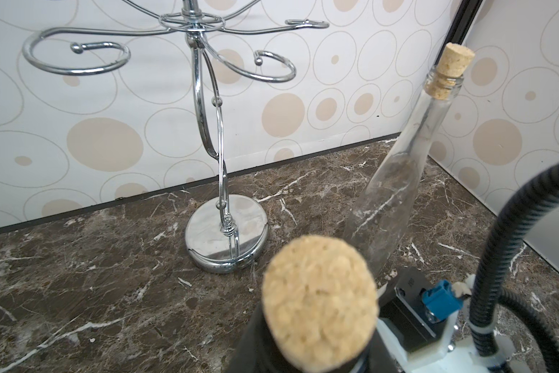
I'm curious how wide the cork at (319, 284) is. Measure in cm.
3 centimeters.
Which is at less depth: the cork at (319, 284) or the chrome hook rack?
The cork.
